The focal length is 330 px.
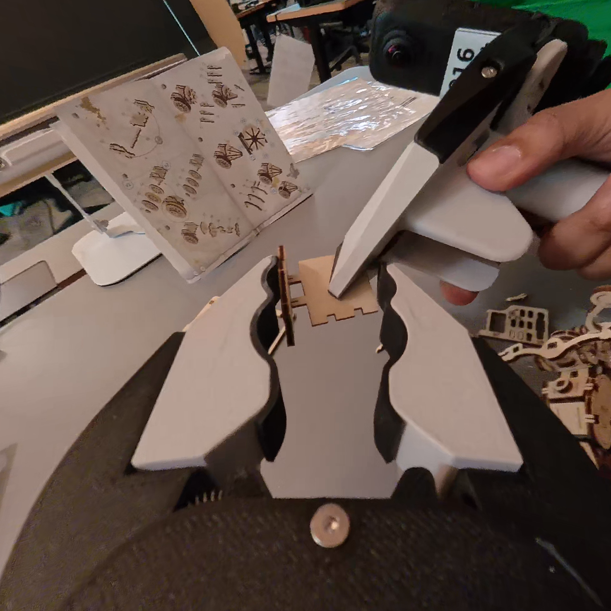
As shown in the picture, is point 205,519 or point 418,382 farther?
point 418,382

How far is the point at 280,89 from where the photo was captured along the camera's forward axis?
8.055ft

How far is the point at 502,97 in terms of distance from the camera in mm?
121

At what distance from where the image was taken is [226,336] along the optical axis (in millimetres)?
95

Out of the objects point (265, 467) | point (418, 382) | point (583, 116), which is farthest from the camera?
point (265, 467)

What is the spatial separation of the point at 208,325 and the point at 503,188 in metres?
0.119

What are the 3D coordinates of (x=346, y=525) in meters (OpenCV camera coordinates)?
(0.007, 0.034, 0.052)

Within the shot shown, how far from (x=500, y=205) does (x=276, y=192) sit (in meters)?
0.285

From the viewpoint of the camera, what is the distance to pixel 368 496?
0.168 metres

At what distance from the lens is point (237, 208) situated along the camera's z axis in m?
0.354

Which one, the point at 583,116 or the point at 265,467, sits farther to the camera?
the point at 265,467

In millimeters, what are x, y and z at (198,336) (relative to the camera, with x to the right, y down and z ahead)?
(-29, 9, 96)

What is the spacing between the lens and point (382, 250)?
0.144 metres

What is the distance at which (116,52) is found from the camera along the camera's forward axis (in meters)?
0.310

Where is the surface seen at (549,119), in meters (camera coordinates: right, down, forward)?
(0.092, -0.070, 0.115)

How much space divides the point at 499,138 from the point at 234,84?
0.301 meters

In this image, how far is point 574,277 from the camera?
208 mm

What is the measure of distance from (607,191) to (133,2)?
40.2 cm

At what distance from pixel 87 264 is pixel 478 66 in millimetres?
457

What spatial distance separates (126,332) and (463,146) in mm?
311

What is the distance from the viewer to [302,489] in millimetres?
181

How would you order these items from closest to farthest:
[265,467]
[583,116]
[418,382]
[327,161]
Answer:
1. [418,382]
2. [583,116]
3. [265,467]
4. [327,161]
